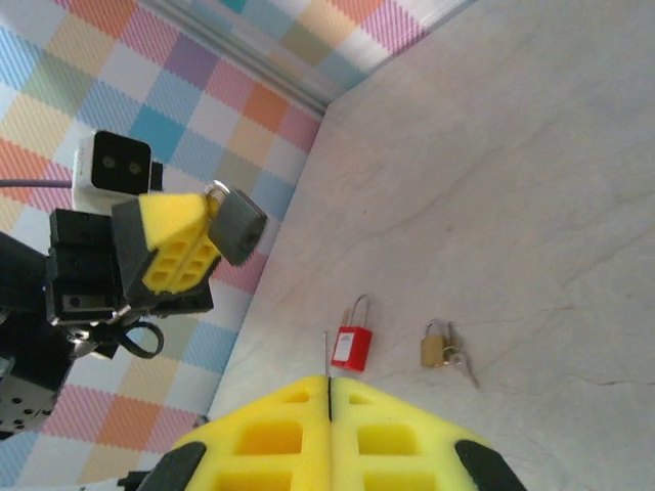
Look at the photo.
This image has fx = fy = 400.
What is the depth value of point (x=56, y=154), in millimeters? ~707 mm
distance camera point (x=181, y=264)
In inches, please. ~9.3 in
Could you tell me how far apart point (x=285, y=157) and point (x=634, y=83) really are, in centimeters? ~69.7 cm
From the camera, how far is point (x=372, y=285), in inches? ~18.9 in
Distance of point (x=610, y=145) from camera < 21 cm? no
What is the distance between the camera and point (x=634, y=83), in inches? ~11.9 in
